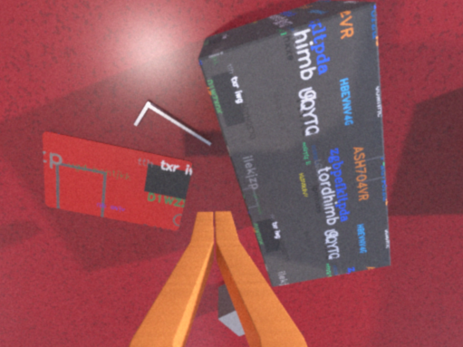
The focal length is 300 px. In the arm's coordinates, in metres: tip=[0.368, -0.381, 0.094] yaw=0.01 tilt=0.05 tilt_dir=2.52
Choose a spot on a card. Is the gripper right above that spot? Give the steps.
Card: pixel (114, 181)
Going straight down, the gripper lands at: (216, 157)
Error right in the picture ≈ -0.061 m
Error up in the picture ≈ -0.016 m
Picture right, in the arm's axes = (cos(yaw), sin(yaw)) = (cos(0.01), sin(0.01)) = (1.000, 0.010)
Picture up, in the arm's axes = (-sin(yaw), cos(yaw)) = (-0.010, 1.000)
Move = error right × picture right + error up × picture up = -0.061 × (1.000, 0.010) + (-0.016) × (-0.010, 1.000) = (-0.061, -0.017) m
Goal = tip + move = (0.368, -0.381) + (-0.061, -0.017) = (0.307, -0.398) m
Length of the move = √((-0.061)² + (-0.017)²) = 0.063 m
Lined up (within 0.02 m)? 0.063 ≥ 0.02, so no
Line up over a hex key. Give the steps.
Hex key: pixel (169, 118)
Going straight down, the gripper lands at: (216, 157)
Error right in the picture ≈ -0.024 m
Error up in the picture ≈ 0.025 m
Picture right, in the arm's axes = (cos(yaw), sin(yaw)) = (cos(0.01), sin(0.01)) = (1.000, 0.010)
Picture up, in the arm's axes = (-sin(yaw), cos(yaw)) = (-0.010, 1.000)
Move = error right × picture right + error up × picture up = -0.024 × (1.000, 0.010) + 0.025 × (-0.010, 1.000) = (-0.024, 0.025) m
Goal = tip + move = (0.368, -0.381) + (-0.024, 0.025) = (0.344, -0.356) m
Length of the move = √((-0.024)² + 0.025²) = 0.035 m
Lined up before the move (within 0.02 m)? 0.035 ≥ 0.02, so no
